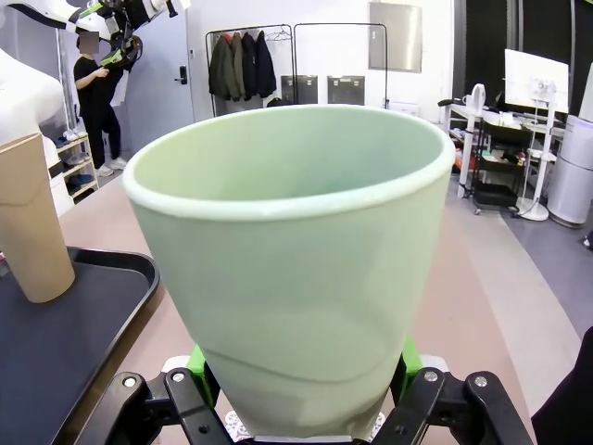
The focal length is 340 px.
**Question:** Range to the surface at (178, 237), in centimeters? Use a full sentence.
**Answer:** The surface at (178, 237) has a depth from the camera of 5.9 cm.

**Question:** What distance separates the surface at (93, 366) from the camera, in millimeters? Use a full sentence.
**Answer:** Looking through the camera, the surface at (93, 366) is about 207 mm away.

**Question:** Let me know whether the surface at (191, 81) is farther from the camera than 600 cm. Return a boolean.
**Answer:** False

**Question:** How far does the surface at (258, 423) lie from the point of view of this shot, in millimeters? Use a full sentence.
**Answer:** Seen from the camera, the surface at (258, 423) lies at a depth of 104 mm.

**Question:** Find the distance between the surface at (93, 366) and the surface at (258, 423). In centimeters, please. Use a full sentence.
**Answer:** Measured in 3D, the distance from the surface at (93, 366) to the surface at (258, 423) is 17.8 cm.

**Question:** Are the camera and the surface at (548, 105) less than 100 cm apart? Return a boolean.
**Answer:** False

